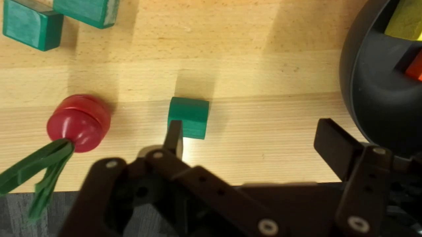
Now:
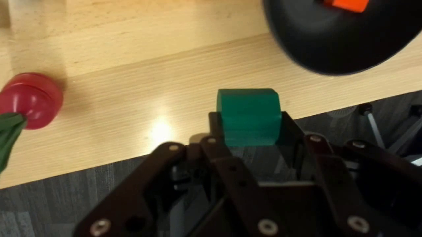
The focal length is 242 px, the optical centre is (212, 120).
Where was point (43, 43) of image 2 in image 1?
[102, 67]
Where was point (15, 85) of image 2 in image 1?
[68, 109]
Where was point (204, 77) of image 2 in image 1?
[254, 125]
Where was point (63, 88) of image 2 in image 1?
[112, 112]
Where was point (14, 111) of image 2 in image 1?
[63, 137]
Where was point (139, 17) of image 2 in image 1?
[202, 57]
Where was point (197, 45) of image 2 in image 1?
[255, 93]
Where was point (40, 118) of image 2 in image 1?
[86, 143]
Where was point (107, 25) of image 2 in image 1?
[169, 60]
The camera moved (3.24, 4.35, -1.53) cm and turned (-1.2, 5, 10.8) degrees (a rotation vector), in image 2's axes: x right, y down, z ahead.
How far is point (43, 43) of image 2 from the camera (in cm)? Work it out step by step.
Same point in image 1: (102, 67)
Lens distortion: small
Corrected for the turn = (102, 67) rotated by (1.2, -5, -10.8) degrees = (66, 84)
Shift in y = 84 - 43 = 41 px
Pixels from centre = 84 - 120 = -36 px
Depth = (focal length * move down - pixels from centre * move ahead) / shift = (242 * 4.35 - (-36) * (-1.53)) / 41 = (1052.7 - 55.08) / 41 = 997.62 / 41 = 24.3 cm
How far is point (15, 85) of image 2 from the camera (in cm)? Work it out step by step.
Same point in image 1: (68, 109)
Lens distortion: small
Corrected for the turn = (68, 109) rotated by (1.2, -5, -10.8) degrees = (38, 134)
Shift in y = 134 - 85 = 49 px
Pixels from centre = 134 - 120 = 14 px
Depth = (focal length * move down - pixels from centre * move ahead) / shift = (242 * 4.35 - 14 * (-1.53)) / 49 = (1052.7 - (-21.42)) / 49 = 1074.12 / 49 = 21.9 cm
